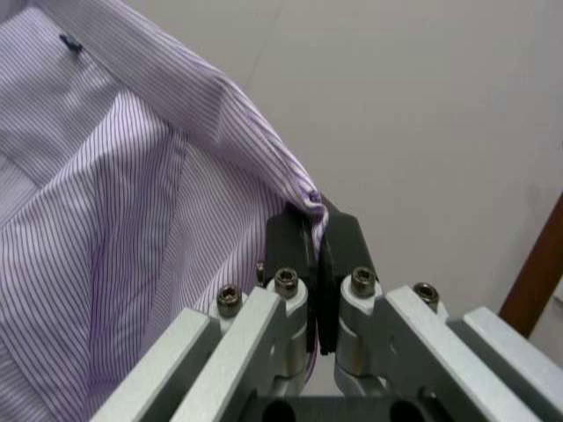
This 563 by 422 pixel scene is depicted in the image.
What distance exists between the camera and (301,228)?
0.378 feet

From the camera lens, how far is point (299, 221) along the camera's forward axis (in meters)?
0.118
